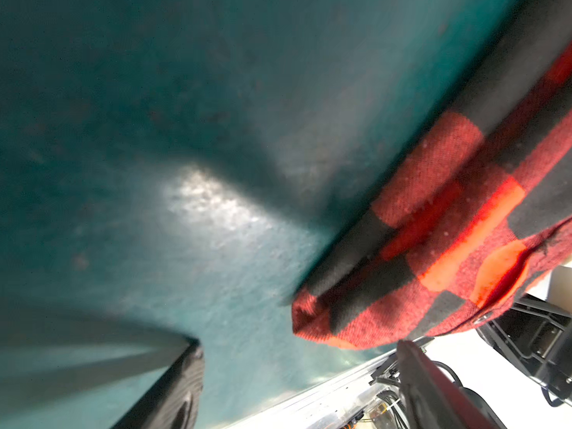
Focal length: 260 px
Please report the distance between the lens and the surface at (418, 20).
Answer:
about 5.5 centimetres
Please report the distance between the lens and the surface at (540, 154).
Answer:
about 7.2 centimetres
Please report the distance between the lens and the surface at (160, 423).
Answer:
about 7.0 centimetres
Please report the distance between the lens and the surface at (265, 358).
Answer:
about 14.1 centimetres
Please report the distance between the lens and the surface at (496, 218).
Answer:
about 7.9 centimetres
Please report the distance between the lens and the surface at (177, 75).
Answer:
about 4.1 centimetres
